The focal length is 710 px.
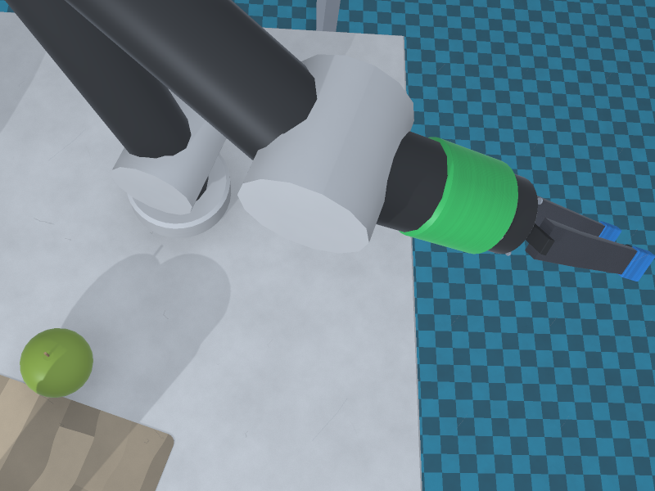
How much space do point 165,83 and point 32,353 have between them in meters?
0.362

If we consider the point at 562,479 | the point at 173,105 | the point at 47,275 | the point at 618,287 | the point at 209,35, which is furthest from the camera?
the point at 618,287

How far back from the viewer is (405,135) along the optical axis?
45.3 centimetres

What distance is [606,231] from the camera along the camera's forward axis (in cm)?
58.8

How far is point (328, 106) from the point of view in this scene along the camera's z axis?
0.417 m

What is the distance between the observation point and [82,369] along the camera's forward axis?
68.4cm

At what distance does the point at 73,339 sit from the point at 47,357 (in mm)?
29

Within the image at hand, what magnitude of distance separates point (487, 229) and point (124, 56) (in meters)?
0.323

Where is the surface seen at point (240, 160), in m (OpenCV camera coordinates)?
(-0.102, -0.099, 0.832)

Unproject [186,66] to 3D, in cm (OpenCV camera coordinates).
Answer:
(-8.2, -10.4, 41.2)

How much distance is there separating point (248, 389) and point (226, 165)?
246mm

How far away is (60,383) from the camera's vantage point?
26.46 inches

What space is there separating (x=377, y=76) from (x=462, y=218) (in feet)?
0.359

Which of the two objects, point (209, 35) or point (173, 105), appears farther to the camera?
point (173, 105)

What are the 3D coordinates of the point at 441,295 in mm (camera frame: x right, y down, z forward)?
(282, 124, 1757)

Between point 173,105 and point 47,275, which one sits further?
point 47,275

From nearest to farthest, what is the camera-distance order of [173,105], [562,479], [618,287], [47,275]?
[173,105]
[47,275]
[562,479]
[618,287]

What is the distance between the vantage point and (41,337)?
681 mm

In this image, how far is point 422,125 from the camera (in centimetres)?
193.1

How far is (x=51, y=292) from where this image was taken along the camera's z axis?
756 mm

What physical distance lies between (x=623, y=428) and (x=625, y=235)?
1.643ft

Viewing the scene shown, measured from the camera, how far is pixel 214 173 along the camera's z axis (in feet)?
2.573

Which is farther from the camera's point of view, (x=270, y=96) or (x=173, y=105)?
(x=173, y=105)
